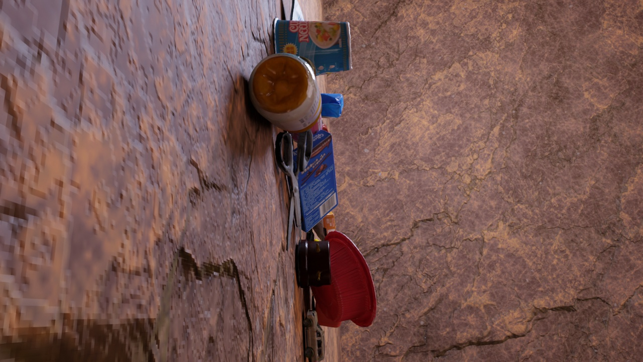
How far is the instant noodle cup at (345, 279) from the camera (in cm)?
89.7
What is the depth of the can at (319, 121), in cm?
68.6
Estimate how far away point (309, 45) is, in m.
0.65
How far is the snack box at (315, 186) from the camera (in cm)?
74.4
